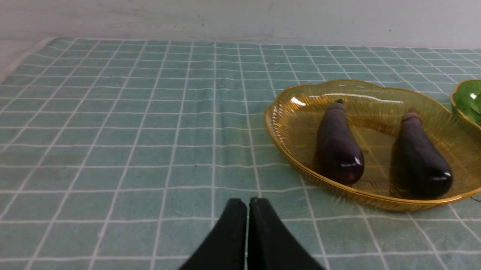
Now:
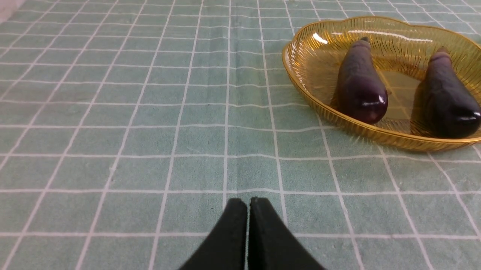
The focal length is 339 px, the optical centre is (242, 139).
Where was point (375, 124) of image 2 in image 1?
[355, 184]
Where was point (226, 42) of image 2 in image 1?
[211, 104]
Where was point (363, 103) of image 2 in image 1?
[340, 165]
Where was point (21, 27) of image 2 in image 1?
[14, 91]
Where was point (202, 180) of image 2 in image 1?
[190, 244]
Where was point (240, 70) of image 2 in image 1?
[225, 130]
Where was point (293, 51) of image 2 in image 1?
[274, 113]
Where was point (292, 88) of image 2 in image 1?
[275, 148]
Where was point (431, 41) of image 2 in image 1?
[402, 102]
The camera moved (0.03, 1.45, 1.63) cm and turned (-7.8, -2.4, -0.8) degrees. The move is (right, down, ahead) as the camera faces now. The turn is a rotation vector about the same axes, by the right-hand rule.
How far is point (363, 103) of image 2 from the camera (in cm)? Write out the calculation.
Same point in image 1: (340, 165)
Lens distortion: small
Without the rotation = (340, 165) rotated by (7.8, 2.4, 0.8) degrees = (355, 120)
Shift in y = 120 − 103 = 17 px
Pixels from centre = 120 − 139 = -19 px
Depth = (focal length × move down − pixels from centre × move ahead) ÷ shift = (339 × 1.45 − (-19) × 1.63) ÷ 17 = (491.55 − (-30.97)) ÷ 17 = 522.52 ÷ 17 = 30.7 cm
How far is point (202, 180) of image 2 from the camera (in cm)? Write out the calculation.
Same point in image 1: (190, 244)
Lens distortion: small
Without the rotation = (190, 244) rotated by (7.8, 2.4, 0.8) degrees = (205, 194)
Shift in y = 194 − 180 = 14 px
Pixels from centre = 194 − 139 = 55 px
Depth = (focal length × move down − pixels from centre × move ahead) ÷ shift = (339 × 1.45 − 55 × 1.63) ÷ 14 = (491.55 − 89.65) ÷ 14 = 401.9 ÷ 14 = 28.7 cm
